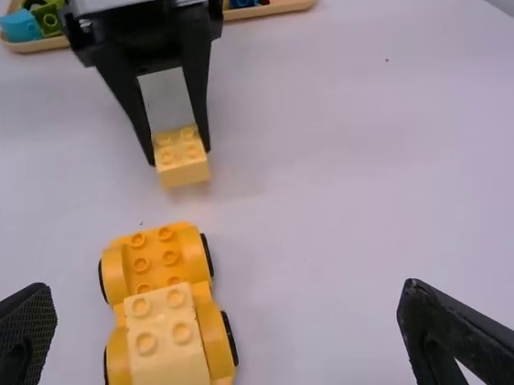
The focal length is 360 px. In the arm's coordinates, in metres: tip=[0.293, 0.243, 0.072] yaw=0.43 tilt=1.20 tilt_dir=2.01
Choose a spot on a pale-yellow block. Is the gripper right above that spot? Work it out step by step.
Pale-yellow block: pixel (165, 346)
Where the gripper would land: (231, 379)
Offset right in the image ≈ -0.029 m
Offset up in the image ≈ 0.010 m
Image right, in the arm's axes = (cos(yaw), sin(yaw)) = (cos(0.43), sin(0.43)) = (0.909, 0.417)
Image up, in the arm's axes = (-sin(yaw), cos(yaw)) = (-0.417, 0.909)
Move = offset right × image right + offset up × image up = -0.029 × (0.909, 0.417) + 0.010 × (-0.417, 0.909) = (-0.031, -0.003) m
Goal = tip + move = (0.293, 0.243) + (-0.031, -0.003) = (0.262, 0.240) m
Length of the move = √((-0.031)² + (-0.003)²) = 0.031 m
Lined up (within 0.02 m)? 0.031 ≥ 0.02, so no
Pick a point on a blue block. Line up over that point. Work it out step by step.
Blue block: pixel (18, 26)
Where the gripper would land: (231, 379)
Offset right in the image ≈ -0.215 m
Offset up in the image ≈ 0.323 m
Image right, in the arm's axes = (cos(yaw), sin(yaw)) = (cos(0.43), sin(0.43)) = (0.909, 0.417)
Image up, in the arm's axes = (-sin(yaw), cos(yaw)) = (-0.417, 0.909)
Move = offset right × image right + offset up × image up = -0.215 × (0.909, 0.417) + 0.323 × (-0.417, 0.909) = (-0.330, 0.204) m
Goal = tip + move = (0.293, 0.243) + (-0.330, 0.204) = (-0.037, 0.447) m
Length of the move = √((-0.330)² + 0.204²) = 0.388 m
Already lined up (within 0.02 m)? 0.388 ≥ 0.02, so no
